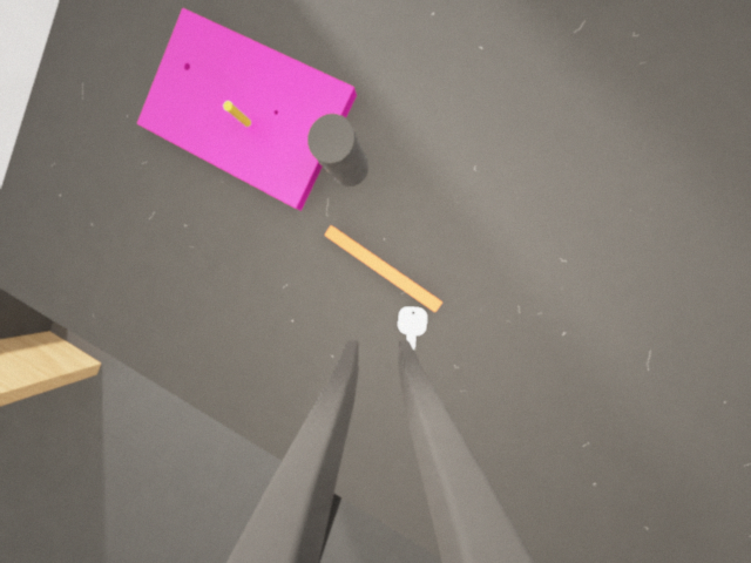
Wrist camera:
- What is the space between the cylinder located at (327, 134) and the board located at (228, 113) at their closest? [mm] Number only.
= 7
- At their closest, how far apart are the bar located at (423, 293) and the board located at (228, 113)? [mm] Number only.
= 39
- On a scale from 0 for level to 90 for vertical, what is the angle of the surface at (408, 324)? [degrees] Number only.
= 0
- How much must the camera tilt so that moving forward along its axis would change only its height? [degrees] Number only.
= 9
